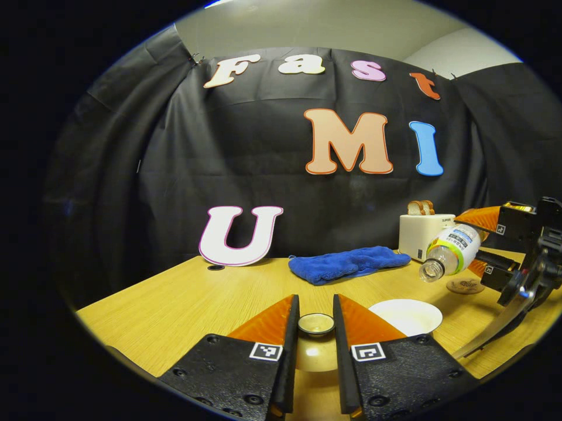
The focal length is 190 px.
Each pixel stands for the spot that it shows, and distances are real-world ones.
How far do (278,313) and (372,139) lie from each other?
75.0 cm

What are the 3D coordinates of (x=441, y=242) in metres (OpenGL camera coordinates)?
(0.153, -0.036, -0.130)

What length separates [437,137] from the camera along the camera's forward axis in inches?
23.23

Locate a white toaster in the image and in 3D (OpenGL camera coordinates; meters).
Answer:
(424,234), at (0.409, -0.078, -0.419)

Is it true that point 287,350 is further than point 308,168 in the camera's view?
No

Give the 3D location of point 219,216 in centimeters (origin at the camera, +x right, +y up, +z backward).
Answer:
(-23.0, -2.5, -67.6)

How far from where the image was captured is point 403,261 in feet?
1.41

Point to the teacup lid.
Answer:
(317, 324)

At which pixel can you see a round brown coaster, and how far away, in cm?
[466,286], 20.0 cm

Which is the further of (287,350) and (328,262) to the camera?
(328,262)

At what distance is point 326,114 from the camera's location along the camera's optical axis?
64.3 cm

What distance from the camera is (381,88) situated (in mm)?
618

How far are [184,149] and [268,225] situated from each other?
1.681 feet

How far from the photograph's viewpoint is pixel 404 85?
1.964 ft

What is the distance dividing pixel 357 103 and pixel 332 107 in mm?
124

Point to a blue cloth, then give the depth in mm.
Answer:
[349,263], 420 mm

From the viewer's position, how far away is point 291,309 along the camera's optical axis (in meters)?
0.12

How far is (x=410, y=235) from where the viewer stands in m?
0.51

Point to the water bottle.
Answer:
(449, 251)

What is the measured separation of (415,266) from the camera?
407 millimetres

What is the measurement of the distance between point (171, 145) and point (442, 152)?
123.0cm

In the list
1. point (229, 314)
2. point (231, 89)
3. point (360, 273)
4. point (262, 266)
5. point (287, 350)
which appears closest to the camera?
point (287, 350)

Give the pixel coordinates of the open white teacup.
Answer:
(405, 316)
